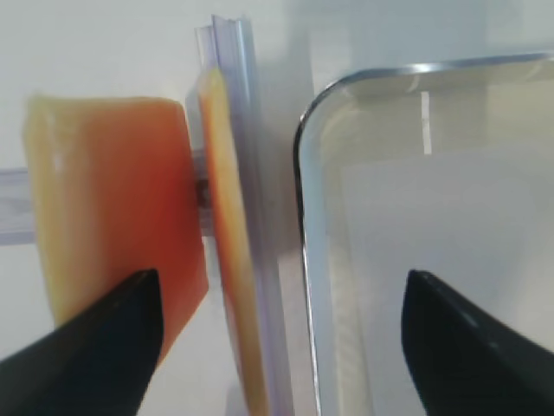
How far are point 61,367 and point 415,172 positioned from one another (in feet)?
0.50

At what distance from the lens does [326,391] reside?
0.21 metres

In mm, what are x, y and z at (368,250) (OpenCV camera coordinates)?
(41, 28, 194)

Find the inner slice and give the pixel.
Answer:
(228, 260)

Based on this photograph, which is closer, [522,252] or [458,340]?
[458,340]

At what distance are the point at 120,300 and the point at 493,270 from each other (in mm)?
163

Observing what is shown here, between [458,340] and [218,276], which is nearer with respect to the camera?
[458,340]

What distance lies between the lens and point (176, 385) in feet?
0.73

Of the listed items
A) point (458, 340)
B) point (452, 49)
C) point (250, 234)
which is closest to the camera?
point (458, 340)

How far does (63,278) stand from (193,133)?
102 millimetres

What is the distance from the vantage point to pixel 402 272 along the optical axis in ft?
0.64

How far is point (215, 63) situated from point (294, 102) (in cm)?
3.7

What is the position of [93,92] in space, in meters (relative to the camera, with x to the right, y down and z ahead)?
(-0.080, -0.042, 0.186)

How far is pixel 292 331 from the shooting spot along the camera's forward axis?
20.6cm

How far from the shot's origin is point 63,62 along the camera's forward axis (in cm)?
18.4

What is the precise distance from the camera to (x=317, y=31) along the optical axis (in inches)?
6.79

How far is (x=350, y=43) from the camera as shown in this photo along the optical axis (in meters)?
0.17

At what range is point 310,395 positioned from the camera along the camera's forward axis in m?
0.21
